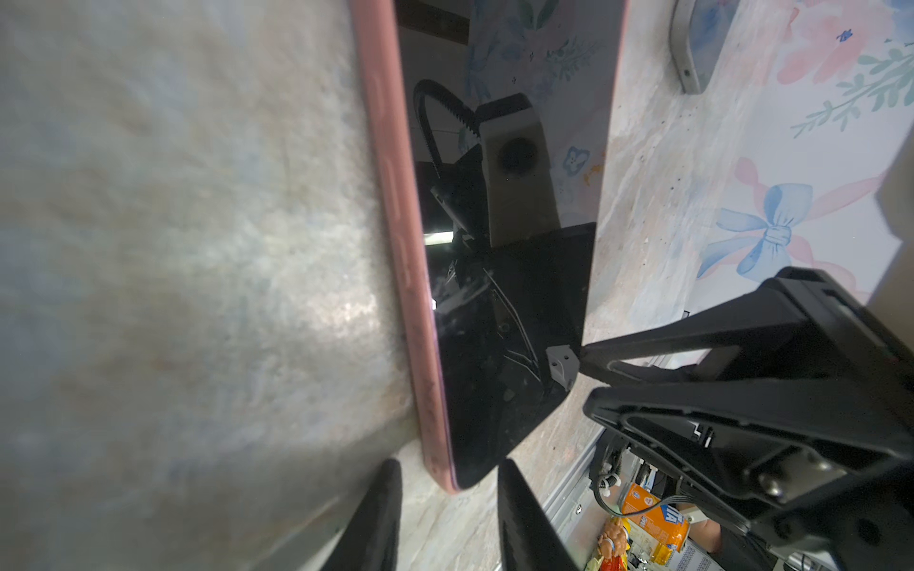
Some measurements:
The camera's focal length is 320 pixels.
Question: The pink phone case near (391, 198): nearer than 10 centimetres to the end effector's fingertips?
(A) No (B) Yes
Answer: B

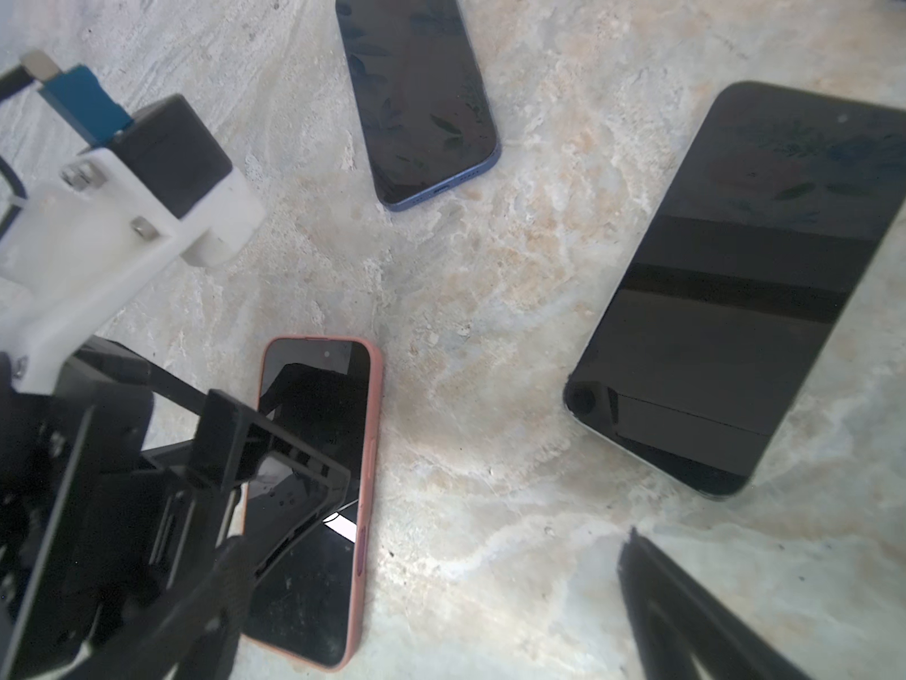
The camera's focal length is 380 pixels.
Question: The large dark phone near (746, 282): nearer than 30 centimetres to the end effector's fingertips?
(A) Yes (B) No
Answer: A

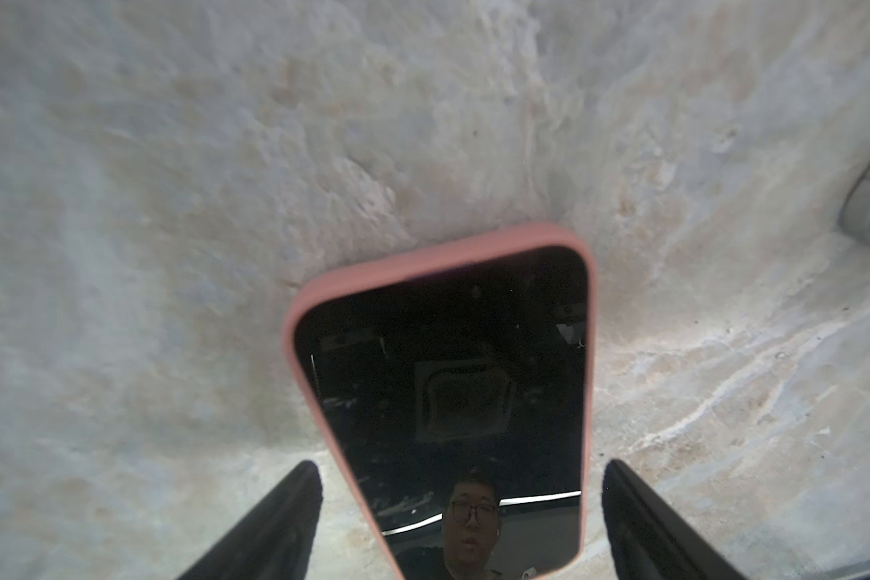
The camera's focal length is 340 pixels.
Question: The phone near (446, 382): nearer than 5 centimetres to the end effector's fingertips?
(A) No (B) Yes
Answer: B

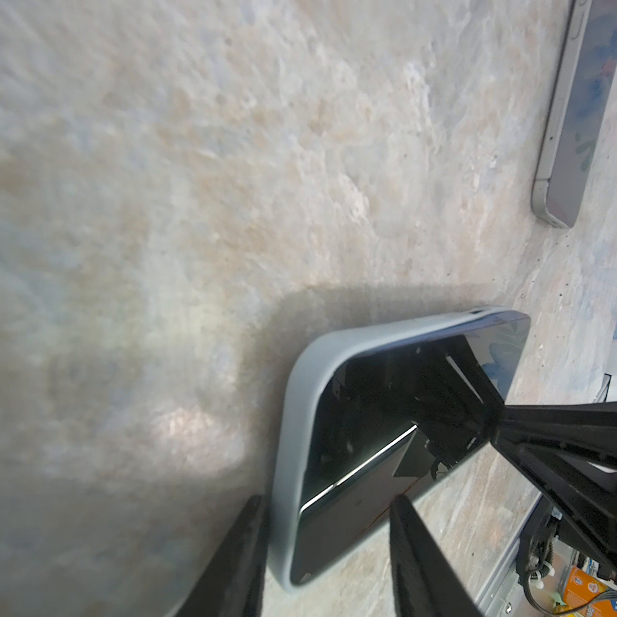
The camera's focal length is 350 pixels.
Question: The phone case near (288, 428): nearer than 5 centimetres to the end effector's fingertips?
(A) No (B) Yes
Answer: B

